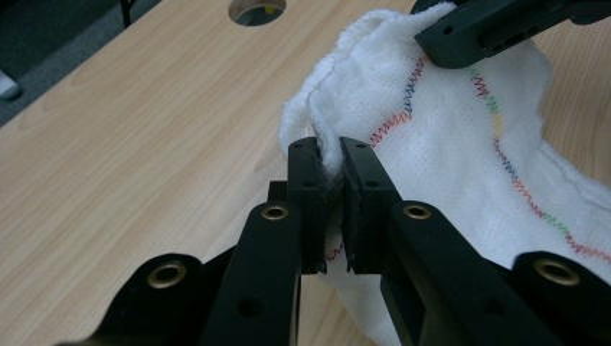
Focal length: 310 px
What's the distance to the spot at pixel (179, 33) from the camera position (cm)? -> About 25.8 cm.
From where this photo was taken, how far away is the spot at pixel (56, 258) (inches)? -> About 6.9 in.
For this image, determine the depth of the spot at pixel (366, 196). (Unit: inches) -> The spot at pixel (366, 196) sits about 2.9 in away.
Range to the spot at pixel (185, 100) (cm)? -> 22.3 cm, roughly.
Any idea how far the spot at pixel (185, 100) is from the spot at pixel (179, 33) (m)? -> Just about 0.074 m.
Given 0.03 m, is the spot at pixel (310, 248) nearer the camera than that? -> nope
